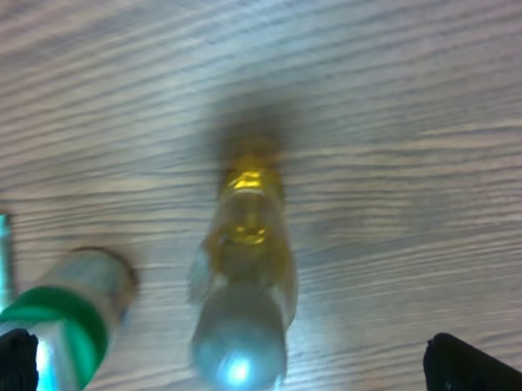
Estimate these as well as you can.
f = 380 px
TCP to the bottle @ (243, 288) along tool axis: 0.040 meters
